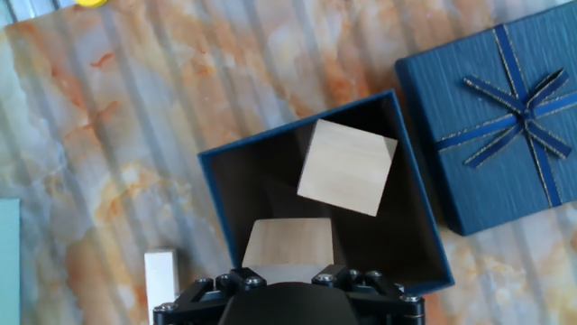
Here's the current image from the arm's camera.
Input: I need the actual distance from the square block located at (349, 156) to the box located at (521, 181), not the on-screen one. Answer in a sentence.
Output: The distance separating the square block located at (349, 156) and the box located at (521, 181) is roughly 0.147 meters.
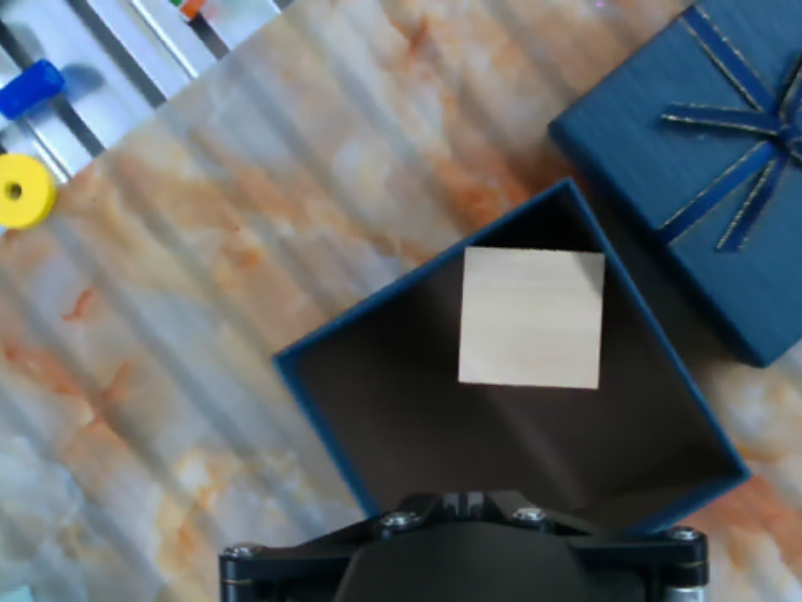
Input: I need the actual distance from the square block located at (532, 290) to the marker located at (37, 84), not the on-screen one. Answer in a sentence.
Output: The distance separating the square block located at (532, 290) and the marker located at (37, 84) is roughly 0.258 meters.
